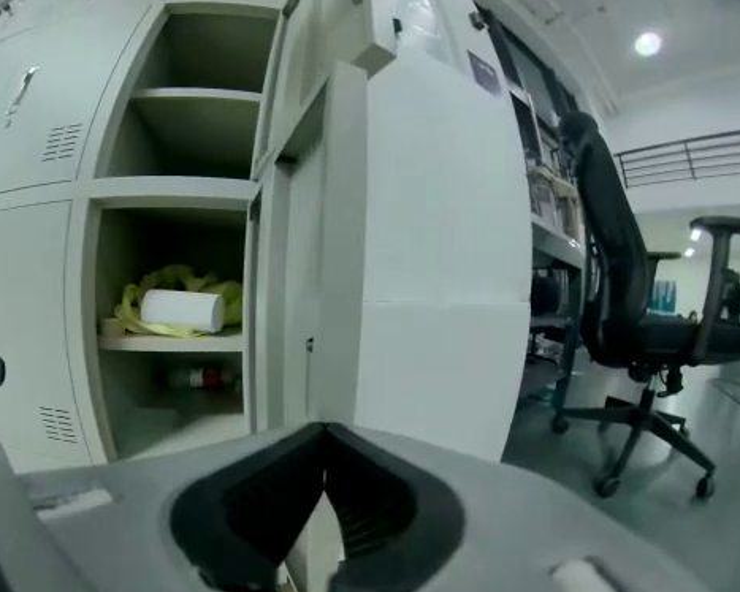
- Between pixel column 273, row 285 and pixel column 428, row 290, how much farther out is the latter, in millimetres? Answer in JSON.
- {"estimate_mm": 208}
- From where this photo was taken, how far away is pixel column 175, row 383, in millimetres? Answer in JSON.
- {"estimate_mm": 527}
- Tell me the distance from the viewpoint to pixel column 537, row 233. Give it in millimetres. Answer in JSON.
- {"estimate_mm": 742}
